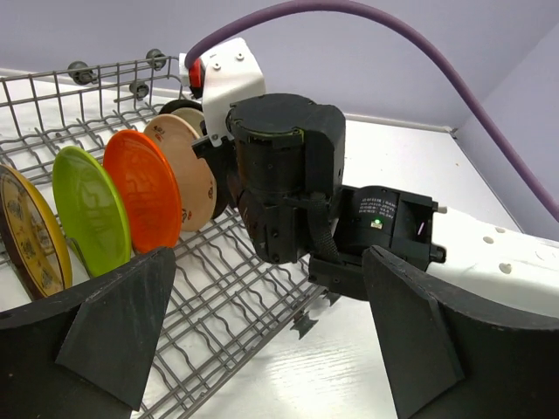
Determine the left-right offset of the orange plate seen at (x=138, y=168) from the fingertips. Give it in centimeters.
Roughly 15.7 centimeters to the left for the orange plate seen at (x=138, y=168).

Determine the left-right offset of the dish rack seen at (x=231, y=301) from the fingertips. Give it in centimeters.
Roughly 5.7 centimeters to the left for the dish rack seen at (x=231, y=301).

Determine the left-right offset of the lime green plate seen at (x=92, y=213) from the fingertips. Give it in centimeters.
Roughly 20.0 centimeters to the left for the lime green plate seen at (x=92, y=213).

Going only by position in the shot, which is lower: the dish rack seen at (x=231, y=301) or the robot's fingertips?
The dish rack seen at (x=231, y=301) is lower in the shot.

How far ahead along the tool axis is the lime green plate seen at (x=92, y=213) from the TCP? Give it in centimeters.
The lime green plate seen at (x=92, y=213): 15.3 centimeters.

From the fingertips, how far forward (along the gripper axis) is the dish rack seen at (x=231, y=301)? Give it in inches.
It's 4.1 inches.

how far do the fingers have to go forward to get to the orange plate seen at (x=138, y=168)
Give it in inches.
8.1 inches.

